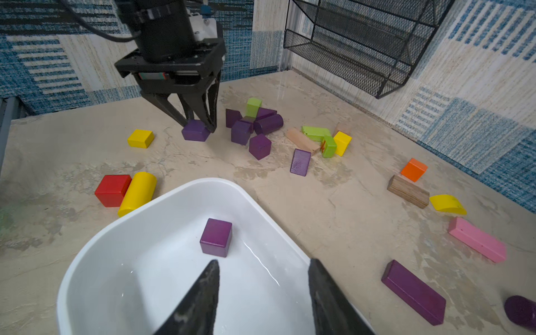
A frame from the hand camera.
how wide would u say the red block at (x=110, y=191) is
36 mm.
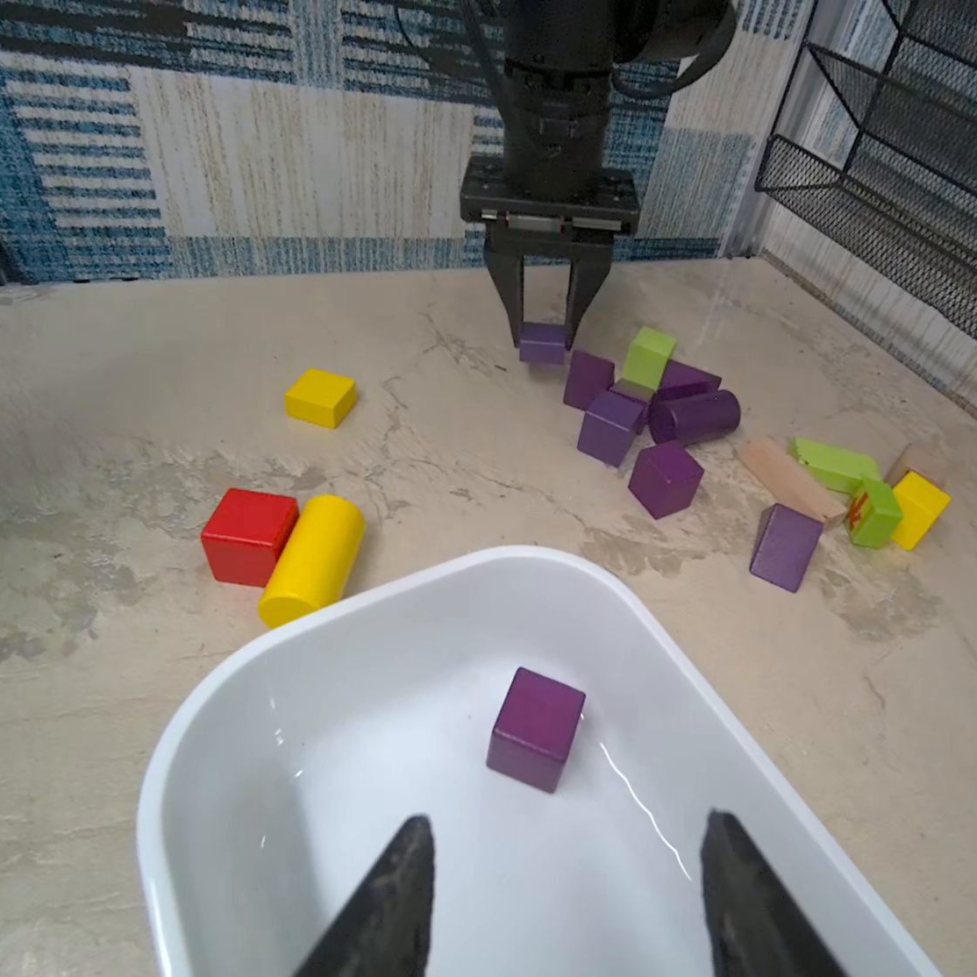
how wide would u say the purple brick at (x=537, y=721) is
29 mm.
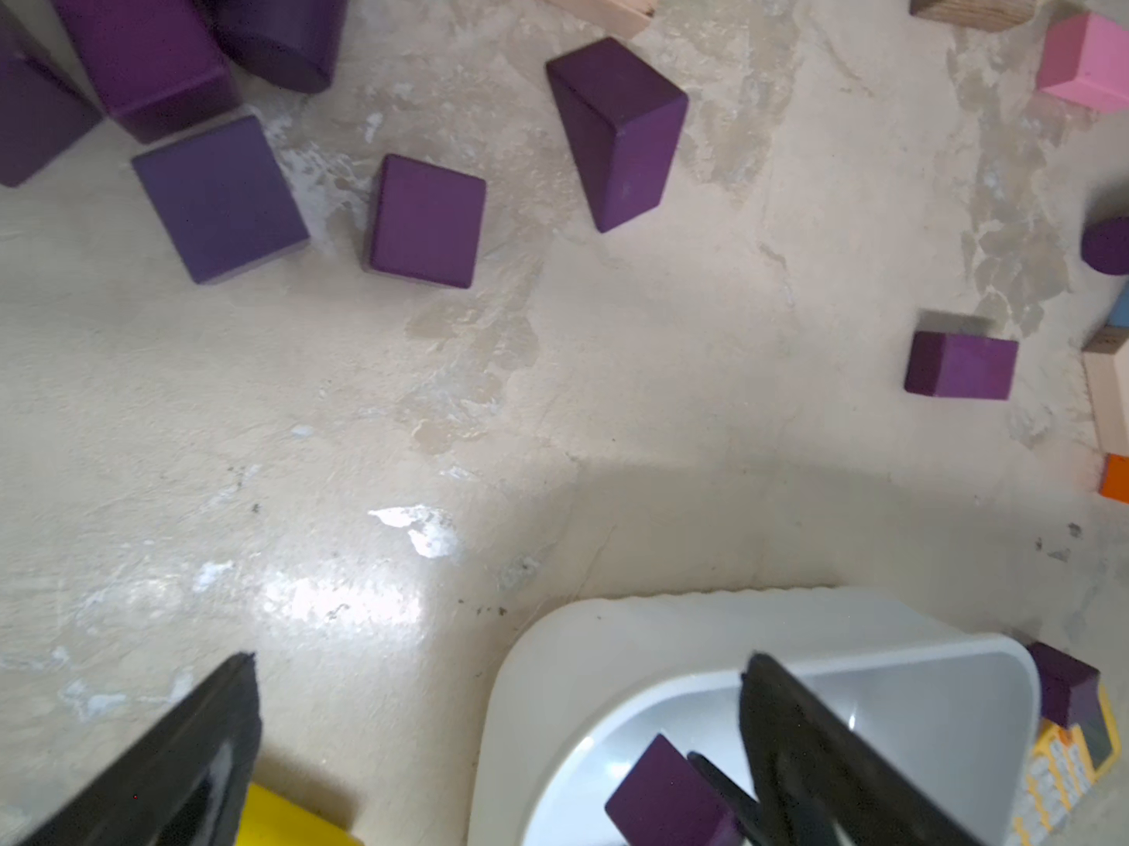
how wide would u say the small purple cube at (x=214, y=181) is
30 mm.
